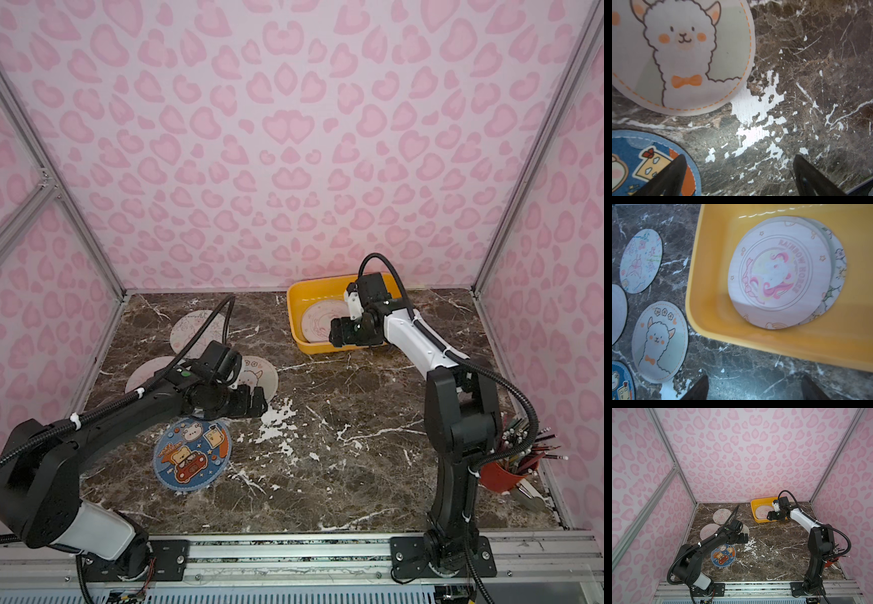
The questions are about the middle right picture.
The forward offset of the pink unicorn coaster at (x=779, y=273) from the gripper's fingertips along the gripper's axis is 0.136 m.
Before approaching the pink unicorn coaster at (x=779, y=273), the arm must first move 0.038 m right and 0.045 m up.
